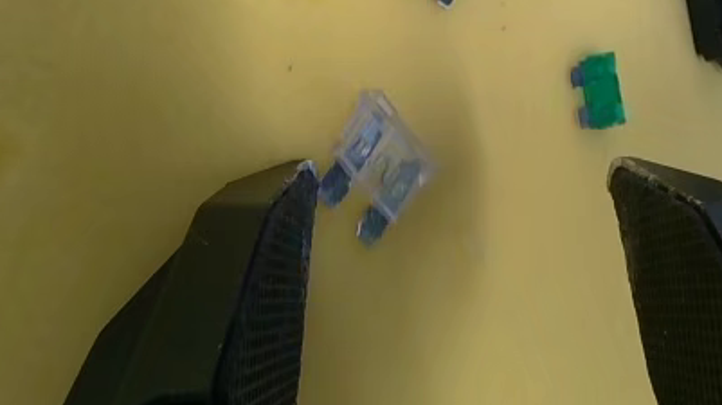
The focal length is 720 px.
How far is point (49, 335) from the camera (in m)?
0.07
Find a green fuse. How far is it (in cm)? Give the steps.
Pixel: (604, 110)
Opposite edges: (591, 57), (603, 127)
Size in the image = sqrt((603 - 591)**2 + (127 - 57)**2) = 71 px
Physical size ~ 1.7 cm
Depth = focal length * physical size / size in the image = 720 * 1.7 / 71 = 17.2 cm
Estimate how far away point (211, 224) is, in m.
0.07
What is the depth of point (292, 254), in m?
0.08
